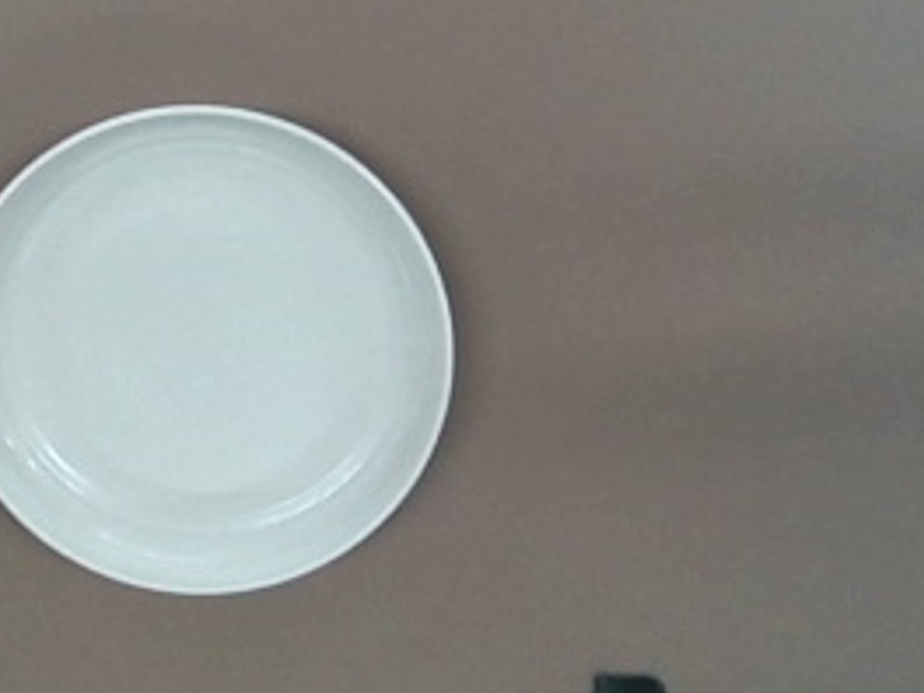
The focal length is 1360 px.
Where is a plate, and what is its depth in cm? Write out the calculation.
Pixel: (201, 337)
Edge pixels: (197, 106), (197, 593)
Apparent span = 593 - 106 = 487 px
Physical span ~ 20.0 cm
Distance = focal length * physical span / apparent span = 1360 * 20.0 / 487 = 55.9 cm
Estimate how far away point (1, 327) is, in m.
0.542
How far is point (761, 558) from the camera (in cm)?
56.6
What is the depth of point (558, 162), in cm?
53.5
